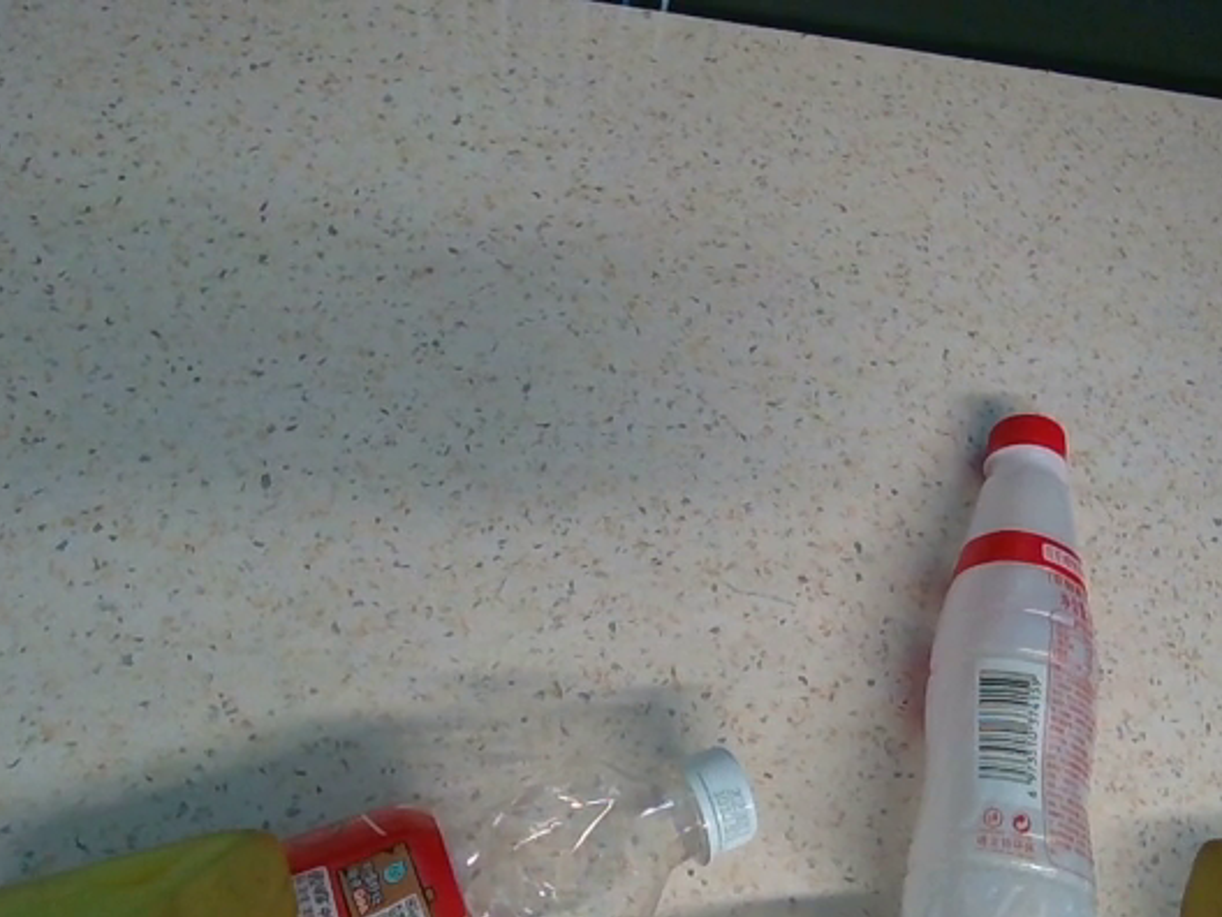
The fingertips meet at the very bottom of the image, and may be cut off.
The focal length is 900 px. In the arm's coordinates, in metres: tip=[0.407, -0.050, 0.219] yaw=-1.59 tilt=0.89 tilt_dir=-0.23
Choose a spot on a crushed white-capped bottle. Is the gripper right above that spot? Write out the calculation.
Crushed white-capped bottle: at (538, 857)
Where the gripper would land: (567, 912)
Offset right in the image ≈ -0.010 m
Offset up in the image ≈ 0.016 m
Image right, in the arm's axes = (cos(yaw), sin(yaw)) = (cos(-1.59), sin(-1.59)) = (-0.019, -1.000)
Image up, in the arm's axes = (-sin(yaw), cos(yaw)) = (1.000, -0.019)
Move = offset right × image right + offset up × image up = -0.010 × (-0.019, -1.000) + 0.016 × (1.000, -0.019) = (0.016, 0.010) m
Target = tip + move = (0.407, -0.050) + (0.016, 0.010) = (0.423, -0.040) m
Length of the move = √(0.016² + 0.010²) = 0.019 m
Lined up (within 0.02 m)? 0.019 < 0.02, so yes
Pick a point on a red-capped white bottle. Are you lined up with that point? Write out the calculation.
Red-capped white bottle: at (1012, 719)
Where the gripper would land: (567, 912)
Offset right in the image ≈ 0.126 m
Offset up in the image ≈ 0.055 m
Image right, in the arm's axes = (cos(yaw), sin(yaw)) = (cos(-1.59), sin(-1.59)) = (-0.019, -1.000)
Image up, in the arm's axes = (-sin(yaw), cos(yaw)) = (1.000, -0.019)
Move = offset right × image right + offset up × image up = 0.126 × (-0.019, -1.000) + 0.055 × (1.000, -0.019) = (0.053, -0.127) m
Target = tip + move = (0.407, -0.050) + (0.053, -0.127) = (0.460, -0.177) m
Length of the move = √(0.053² + (-0.127)²) = 0.138 m
Lined up (within 0.02 m)? 0.138 ≥ 0.02, so no
